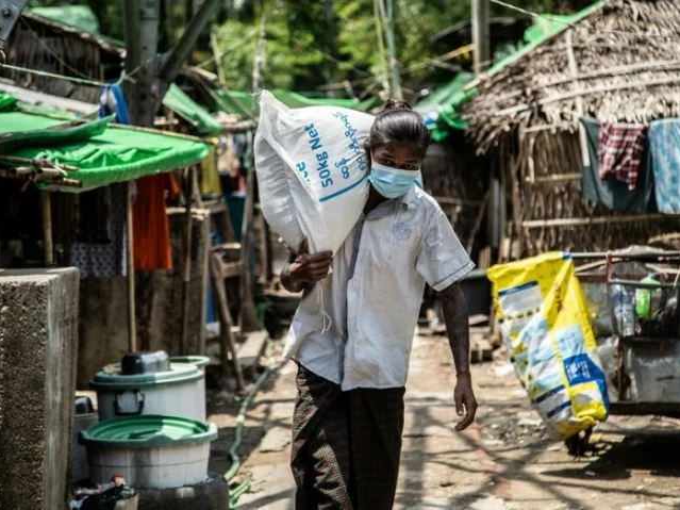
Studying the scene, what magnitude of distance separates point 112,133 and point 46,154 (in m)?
1.57

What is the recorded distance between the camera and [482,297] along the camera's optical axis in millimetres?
15636

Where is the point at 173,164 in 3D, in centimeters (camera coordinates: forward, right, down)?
(848, -116, -63)

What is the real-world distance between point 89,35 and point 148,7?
3525mm

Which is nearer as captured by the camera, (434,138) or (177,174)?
(177,174)

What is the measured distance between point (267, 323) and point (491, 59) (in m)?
5.33

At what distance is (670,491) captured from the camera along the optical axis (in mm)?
7287

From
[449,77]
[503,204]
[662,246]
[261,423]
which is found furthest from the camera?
[449,77]

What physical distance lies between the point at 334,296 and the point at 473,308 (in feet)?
37.0

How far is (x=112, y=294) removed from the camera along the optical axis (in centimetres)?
1065

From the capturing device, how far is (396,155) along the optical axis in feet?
14.1

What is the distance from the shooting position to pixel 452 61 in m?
21.4

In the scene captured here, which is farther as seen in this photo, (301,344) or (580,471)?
(580,471)

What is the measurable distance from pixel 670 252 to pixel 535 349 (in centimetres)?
105

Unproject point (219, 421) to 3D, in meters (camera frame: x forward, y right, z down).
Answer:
(10.27, -1.02, 1.40)

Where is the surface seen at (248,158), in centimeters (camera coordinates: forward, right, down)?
(1893, -143, -151)

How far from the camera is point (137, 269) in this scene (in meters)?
10.3

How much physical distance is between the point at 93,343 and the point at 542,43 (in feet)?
19.9

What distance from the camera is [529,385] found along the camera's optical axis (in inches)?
306

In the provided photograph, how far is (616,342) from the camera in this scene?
25.5 ft

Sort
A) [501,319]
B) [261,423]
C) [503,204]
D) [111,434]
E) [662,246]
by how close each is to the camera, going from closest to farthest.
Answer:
[111,434], [501,319], [261,423], [662,246], [503,204]

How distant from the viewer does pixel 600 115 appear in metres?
12.1

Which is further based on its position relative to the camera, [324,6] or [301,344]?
[324,6]
